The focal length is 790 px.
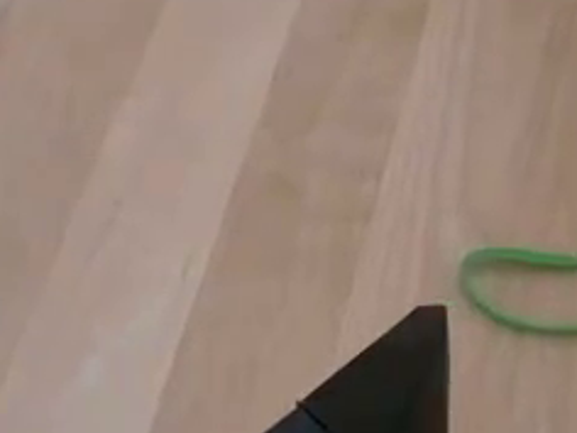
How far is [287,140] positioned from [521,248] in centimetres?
9.0

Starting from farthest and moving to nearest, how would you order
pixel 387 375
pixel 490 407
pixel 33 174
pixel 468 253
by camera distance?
pixel 33 174
pixel 468 253
pixel 490 407
pixel 387 375

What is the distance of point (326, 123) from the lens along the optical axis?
0.284 m

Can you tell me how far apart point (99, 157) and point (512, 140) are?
142mm

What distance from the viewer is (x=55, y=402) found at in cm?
25.5

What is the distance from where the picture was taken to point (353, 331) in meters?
0.255

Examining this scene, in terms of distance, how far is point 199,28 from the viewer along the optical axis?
0.995ft

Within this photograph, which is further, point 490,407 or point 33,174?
point 33,174

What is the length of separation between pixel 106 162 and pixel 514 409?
0.517 ft

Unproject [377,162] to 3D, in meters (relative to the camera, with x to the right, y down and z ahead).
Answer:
(0.032, -0.019, 0.277)

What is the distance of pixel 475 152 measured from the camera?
276mm

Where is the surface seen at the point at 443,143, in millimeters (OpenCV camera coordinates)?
(55, -26, 278)

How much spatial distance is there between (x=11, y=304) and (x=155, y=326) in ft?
0.145

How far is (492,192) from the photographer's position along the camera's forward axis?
0.885 feet

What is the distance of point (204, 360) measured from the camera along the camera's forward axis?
256mm

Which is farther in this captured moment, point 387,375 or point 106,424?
point 106,424

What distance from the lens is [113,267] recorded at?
27.0 cm
